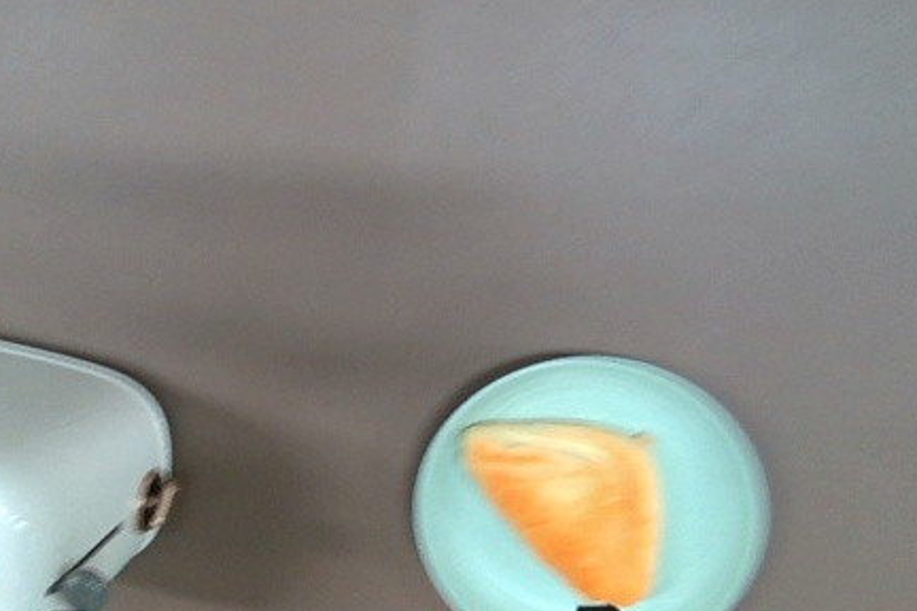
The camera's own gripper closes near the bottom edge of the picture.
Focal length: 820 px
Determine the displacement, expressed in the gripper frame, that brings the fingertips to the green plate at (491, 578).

Right by 70 mm, down by 155 mm, forward by 345 mm.

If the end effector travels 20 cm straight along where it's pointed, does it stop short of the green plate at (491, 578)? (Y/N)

Y.

